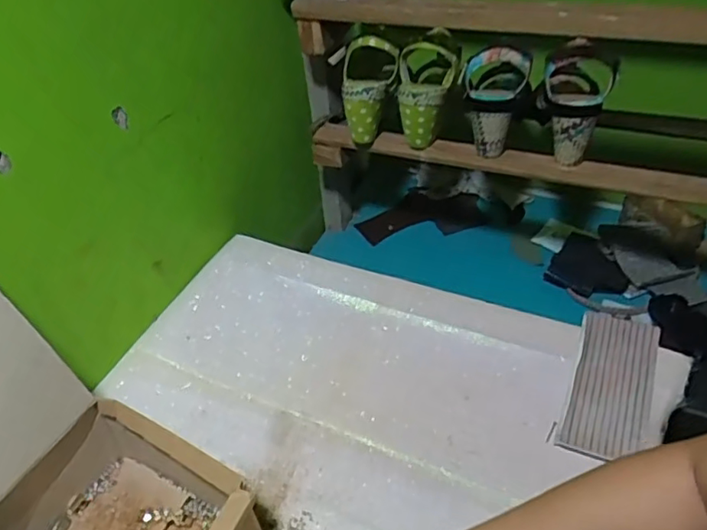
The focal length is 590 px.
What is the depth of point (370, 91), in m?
0.800
